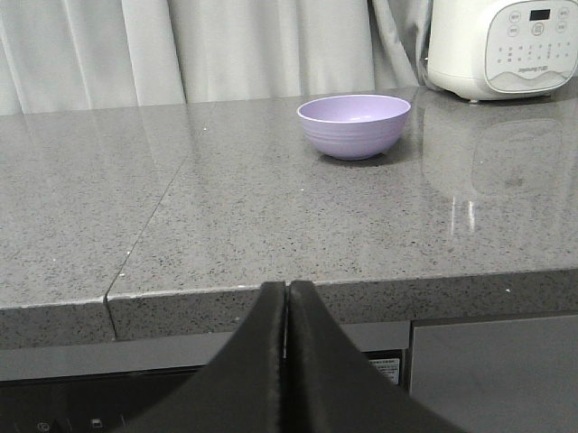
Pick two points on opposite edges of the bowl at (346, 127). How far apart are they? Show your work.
Actual size ≈ 11.3 cm
Opposite edges: (302, 127), (403, 127)
Apparent size = 403 - 302 = 101 px
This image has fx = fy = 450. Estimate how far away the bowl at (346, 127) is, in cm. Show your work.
Depth = focal length · actual size / apparent size = 450 · 11.3 / 101 = 50.3 cm
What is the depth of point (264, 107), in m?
0.84
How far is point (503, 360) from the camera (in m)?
0.38
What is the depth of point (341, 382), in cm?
7.4
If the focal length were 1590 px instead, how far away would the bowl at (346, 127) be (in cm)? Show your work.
Depth = focal length · actual size / apparent size = 1590 · 11.3 / 101 = 177.9 cm
